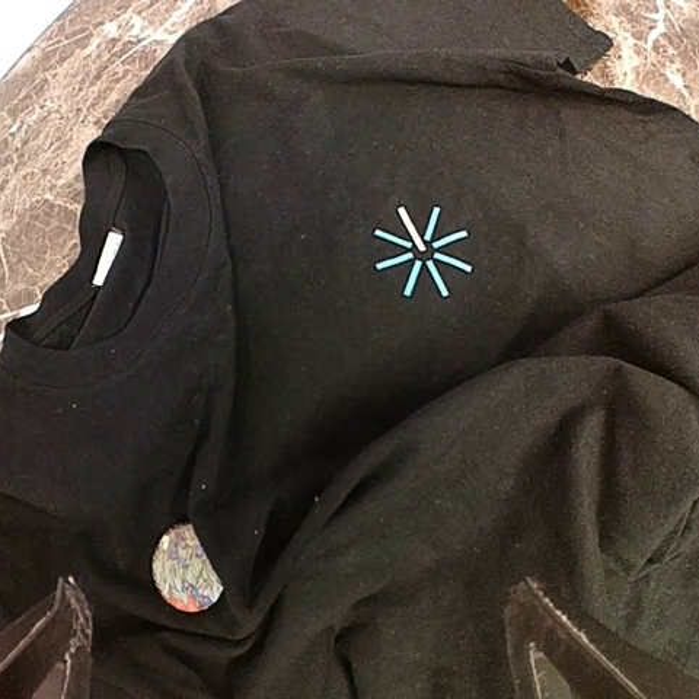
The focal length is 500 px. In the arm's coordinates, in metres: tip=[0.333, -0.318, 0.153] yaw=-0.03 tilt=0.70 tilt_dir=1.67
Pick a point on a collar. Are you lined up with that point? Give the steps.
Collar: pixel (149, 188)
Where the gripper would land, going straight down: (329, 553)
Gap right in the image ≈ -0.098 m
Gap up in the image ≈ 0.192 m
Image right, in the arm's axes = (cos(yaw), sin(yaw)) = (cos(-0.03), sin(-0.03)) = (1.000, -0.030)
Image up, in the arm's axes = (-sin(yaw), cos(yaw)) = (0.030, 1.000)
Move = gap right × image right + gap up × image up = -0.098 × (1.000, -0.030) + 0.192 × (0.030, 1.000) = (-0.092, 0.195) m
Goal = tip + move = (0.333, -0.318) + (-0.092, 0.195) = (0.241, -0.123) m
Length of the move = √((-0.092)² + 0.195²) = 0.216 m
Lined up (within 0.02 m)? 0.216 ≥ 0.02, so no
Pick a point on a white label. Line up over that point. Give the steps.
White label: pixel (105, 261)
Where the gripper would land, going straight down: (329, 553)
Gap right in the image ≈ -0.119 m
Gap up in the image ≈ 0.147 m
Image right, in the arm's axes = (cos(yaw), sin(yaw)) = (cos(-0.03), sin(-0.03)) = (1.000, -0.030)
Image up, in the arm's axes = (-sin(yaw), cos(yaw)) = (0.030, 1.000)
Move = gap right × image right + gap up × image up = -0.119 × (1.000, -0.030) + 0.147 × (0.030, 1.000) = (-0.115, 0.151) m
Goal = tip + move = (0.333, -0.318) + (-0.115, 0.151) = (0.218, -0.167) m
Length of the move = √((-0.115)² + 0.151²) = 0.190 m
Lined up to begin with (within 0.02 m)? 0.190 ≥ 0.02, so no
